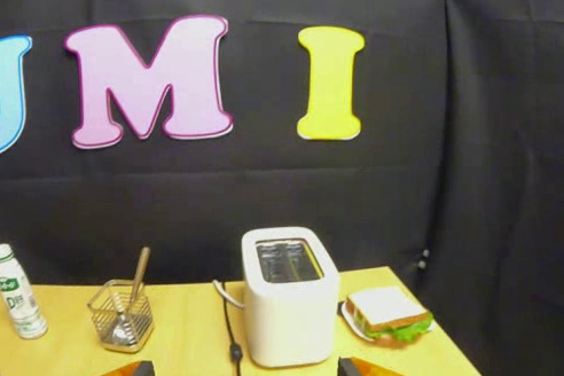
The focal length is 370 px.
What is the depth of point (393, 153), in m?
0.968
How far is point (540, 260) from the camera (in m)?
0.715
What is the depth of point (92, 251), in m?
0.889
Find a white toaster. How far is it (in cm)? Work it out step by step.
Location: (289, 297)
Endpoints: (244, 295), (339, 300)
Size in the image = √((339 - 244)² + (300 - 295)²) = 95 px
Physical size ≈ 13.1 cm
Depth = focal length × physical size / size in the image = 370 × 13.1 / 95 = 51.0 cm
